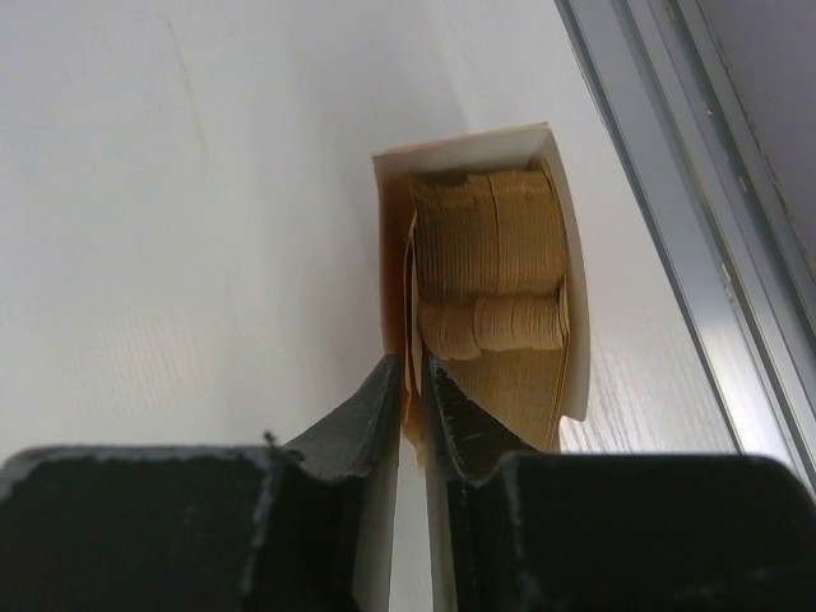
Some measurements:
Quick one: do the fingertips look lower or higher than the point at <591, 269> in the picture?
lower
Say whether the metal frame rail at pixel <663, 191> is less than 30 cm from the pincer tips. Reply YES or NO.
YES
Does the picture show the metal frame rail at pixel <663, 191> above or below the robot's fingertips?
above
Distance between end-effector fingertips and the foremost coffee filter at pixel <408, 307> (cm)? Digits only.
1.8
